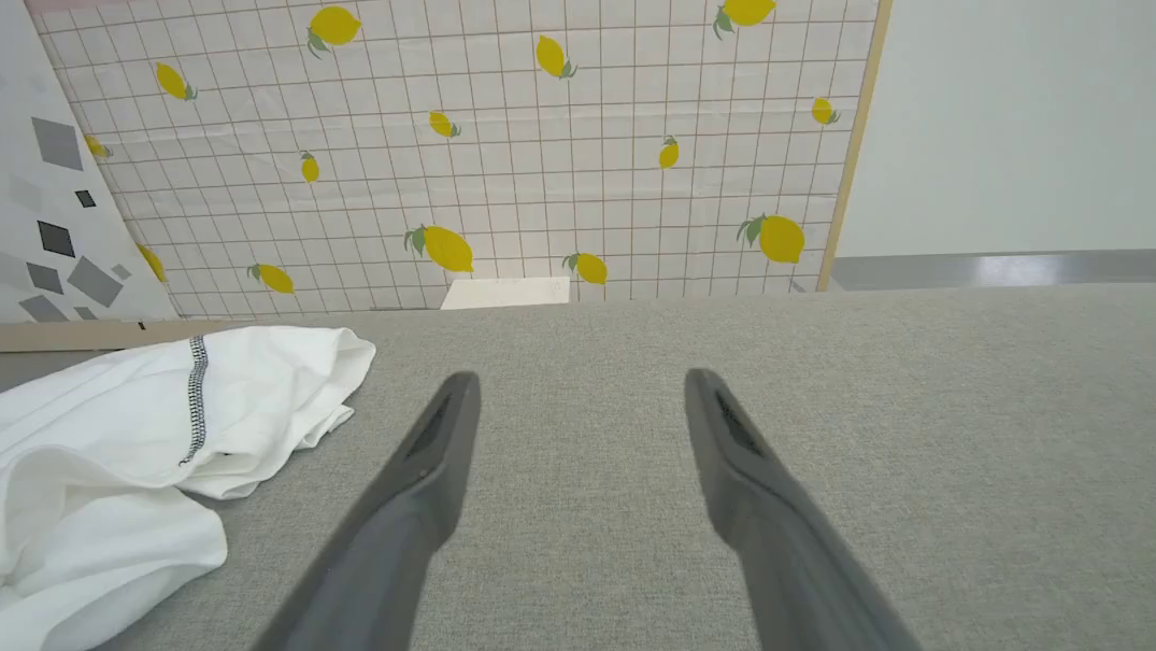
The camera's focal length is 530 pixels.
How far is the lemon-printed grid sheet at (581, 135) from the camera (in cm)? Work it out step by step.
Actual size ≈ 124.5 cm
Edge pixels: (96, 157), (851, 124)
Size in the image = √((851 - 96)² + (157 - 124)²) = 756 px
Distance = focal length · actual size / size in the image = 530 · 124.5 / 756 = 87.3 cm
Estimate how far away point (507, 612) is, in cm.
22.5
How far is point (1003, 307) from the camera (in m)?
0.416
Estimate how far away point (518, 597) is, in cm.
23.0
